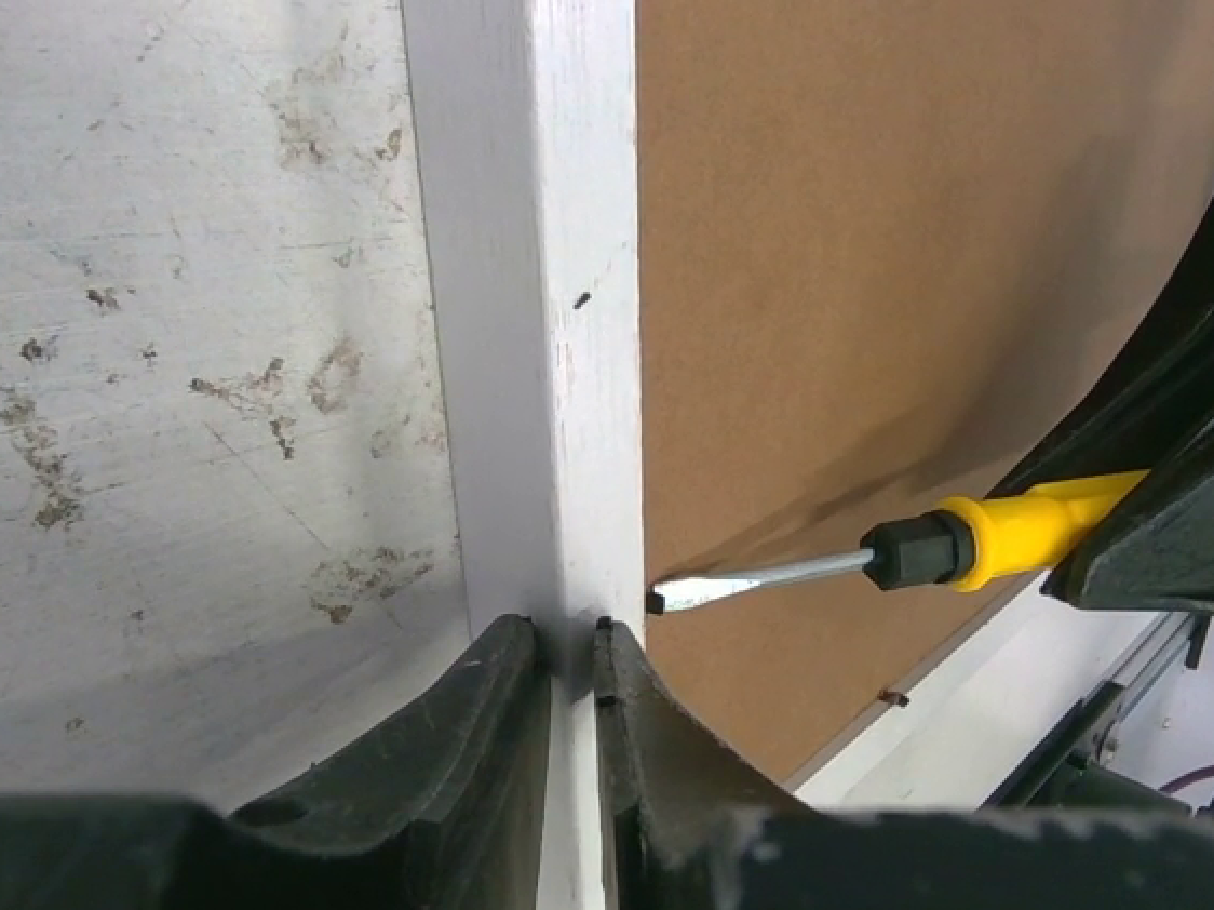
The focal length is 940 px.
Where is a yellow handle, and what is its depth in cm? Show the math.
Pixel: (1031, 524)
Edges: (1041, 484), (1053, 565)
Size in the image = sqrt((1053 - 1041)**2 + (565 - 484)**2) = 82 px
Real size ~ 1.8 cm
Distance = focal length * real size / size in the image = 940 * 1.8 / 82 = 20.6 cm
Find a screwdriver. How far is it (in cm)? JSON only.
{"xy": [975, 541], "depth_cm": 18.4}
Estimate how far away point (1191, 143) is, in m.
0.297
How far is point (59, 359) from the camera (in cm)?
10.5
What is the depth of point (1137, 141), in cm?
26.6
